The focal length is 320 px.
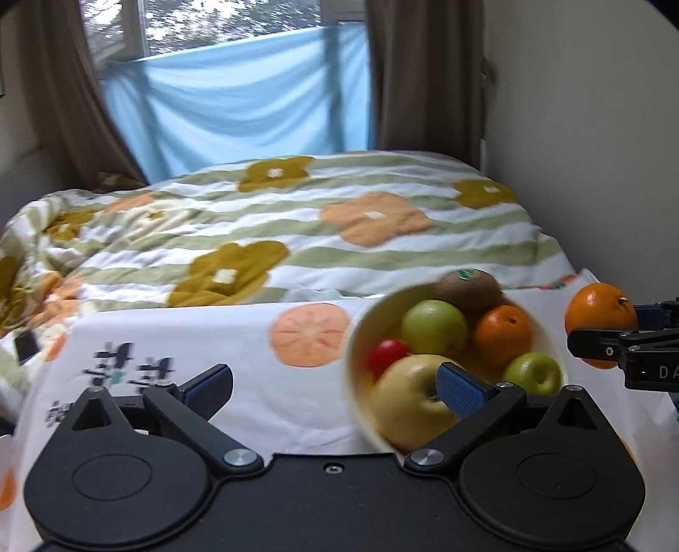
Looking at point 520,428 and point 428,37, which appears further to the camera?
point 428,37

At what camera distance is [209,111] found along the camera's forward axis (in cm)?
124.0

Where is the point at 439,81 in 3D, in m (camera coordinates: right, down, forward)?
(0.453, -0.914, 1.081)

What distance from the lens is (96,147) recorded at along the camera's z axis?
45.61 inches

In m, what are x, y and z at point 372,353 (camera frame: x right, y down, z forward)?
(0.032, 0.050, 0.261)

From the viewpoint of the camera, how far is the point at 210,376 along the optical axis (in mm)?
121

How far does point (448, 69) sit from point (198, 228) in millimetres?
1190

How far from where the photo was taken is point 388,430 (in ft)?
0.623

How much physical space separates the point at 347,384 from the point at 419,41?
52.86 inches

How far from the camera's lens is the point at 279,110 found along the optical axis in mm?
1287

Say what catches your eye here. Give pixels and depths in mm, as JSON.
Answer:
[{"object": "small red fruit", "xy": [386, 355], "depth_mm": 252}, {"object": "yellow apple", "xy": [408, 404], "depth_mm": 183}, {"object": "white cloth", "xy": [238, 340], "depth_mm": 307}, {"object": "cream bowl", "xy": [352, 340], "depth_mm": 258}, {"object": "kiwi", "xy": [469, 289], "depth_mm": 258}]

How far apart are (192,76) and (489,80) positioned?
132.5cm

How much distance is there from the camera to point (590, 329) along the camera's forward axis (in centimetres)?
14.4

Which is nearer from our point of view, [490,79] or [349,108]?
[490,79]

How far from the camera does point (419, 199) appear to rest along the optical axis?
0.880 m

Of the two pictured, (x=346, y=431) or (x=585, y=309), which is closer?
(x=585, y=309)

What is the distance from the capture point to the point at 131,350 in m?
0.300

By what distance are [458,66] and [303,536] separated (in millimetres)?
1503
